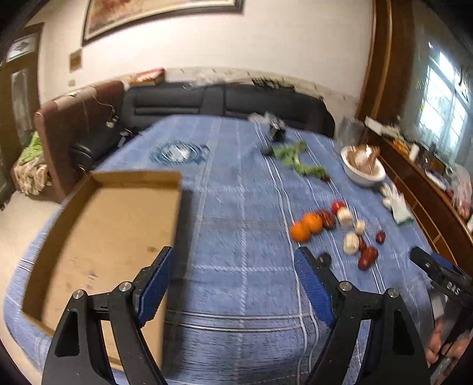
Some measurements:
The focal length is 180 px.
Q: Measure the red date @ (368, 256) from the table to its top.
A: The red date @ (368, 256) rises 24 millimeters from the table.
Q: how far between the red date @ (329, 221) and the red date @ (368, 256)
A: In the real scene, the red date @ (329, 221) and the red date @ (368, 256) are separated by 96 millimeters, point to point.
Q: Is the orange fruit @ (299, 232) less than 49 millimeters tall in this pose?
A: Yes
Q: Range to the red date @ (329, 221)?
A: The distance from the camera to the red date @ (329, 221) is 286 millimeters.
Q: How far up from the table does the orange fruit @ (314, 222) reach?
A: The orange fruit @ (314, 222) stands 24 millimeters high.
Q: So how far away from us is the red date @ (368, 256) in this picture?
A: The depth of the red date @ (368, 256) is 223 millimeters.
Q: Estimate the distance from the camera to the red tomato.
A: From the viewpoint of this photo, the red tomato is 318 millimeters away.
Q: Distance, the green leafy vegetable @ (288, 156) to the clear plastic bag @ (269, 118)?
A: In the real scene, the green leafy vegetable @ (288, 156) and the clear plastic bag @ (269, 118) are separated by 693 millimeters, point to point.
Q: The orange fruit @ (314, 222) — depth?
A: Seen from the camera, the orange fruit @ (314, 222) lies at a depth of 272 millimeters.
